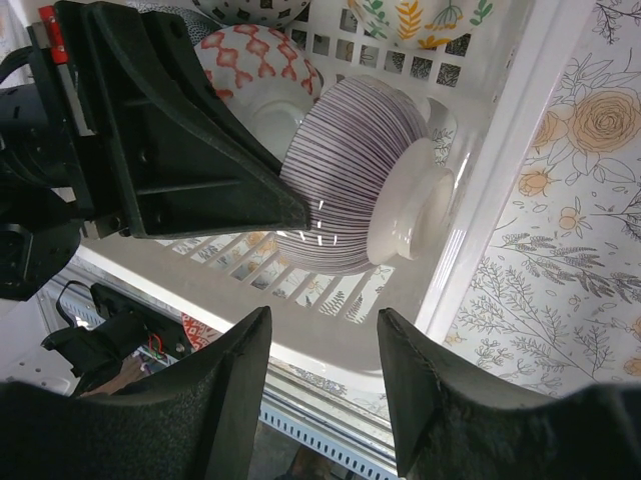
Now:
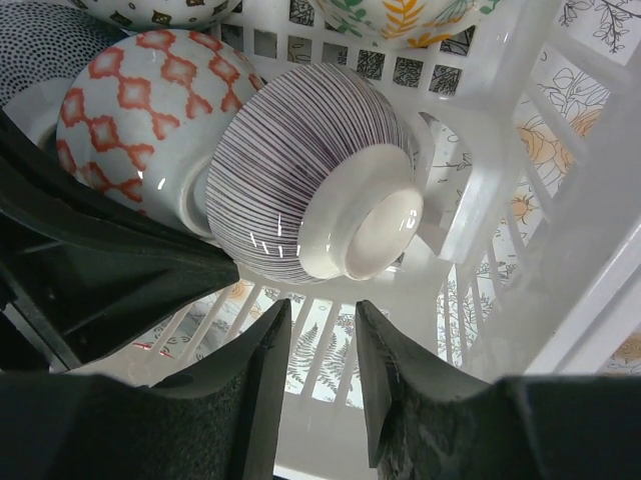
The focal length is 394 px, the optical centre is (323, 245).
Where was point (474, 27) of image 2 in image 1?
[469, 35]
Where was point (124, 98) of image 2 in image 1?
[220, 60]
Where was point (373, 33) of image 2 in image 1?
[392, 33]
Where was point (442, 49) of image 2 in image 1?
[446, 50]
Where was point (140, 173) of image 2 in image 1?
hidden
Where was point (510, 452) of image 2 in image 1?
on the gripper
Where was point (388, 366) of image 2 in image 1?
on the gripper
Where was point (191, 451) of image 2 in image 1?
on the gripper
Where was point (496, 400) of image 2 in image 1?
on the gripper
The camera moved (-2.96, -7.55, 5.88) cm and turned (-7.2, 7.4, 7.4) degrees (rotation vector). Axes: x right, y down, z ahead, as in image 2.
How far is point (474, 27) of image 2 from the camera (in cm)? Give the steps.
In image 1: (469, 35)
Lens distortion: small
With the camera's turn undone = (469, 35) rotated by (7.2, -7.4, -7.4) degrees = (391, -39)
Parallax in x = 391 - 474 = -83 px
Pixels from centre = 391 - 323 = 68 px
Depth = (focal length · move right - pixels from centre · move ahead) / parallax = (394 · (-2.96) - 68 · 5.88) / (-83) = (-1166.24 - 399.84) / (-83) = -1566.08 / (-83) = 18.9 cm
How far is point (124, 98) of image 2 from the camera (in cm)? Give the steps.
In image 1: (220, 60)
Lens distortion: small
With the camera's turn undone = (220, 60) rotated by (7.2, -7.4, -7.4) degrees = (124, 5)
Parallax in y = 5 - 98 = -93 px
Pixels from centre = 5 - 245 = -240 px
Depth = (focal length · move down - pixels from centre · move ahead) / parallax = (394 · (-7.55) - (-240) · 5.88) / (-93) = (-2974.7 - (-1411.2)) / (-93) = -1563.5 / (-93) = 16.8 cm
